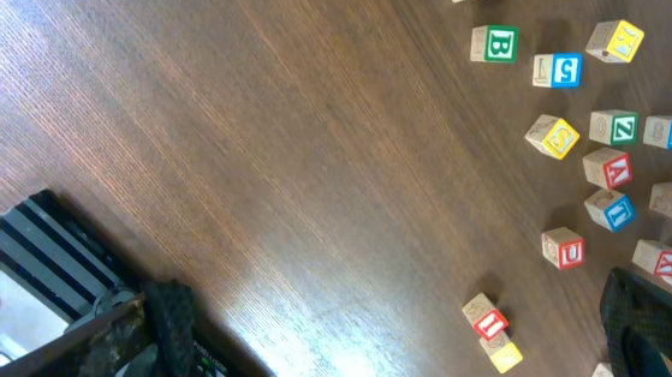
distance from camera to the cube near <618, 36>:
35.9 cm
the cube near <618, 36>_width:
4.3 cm
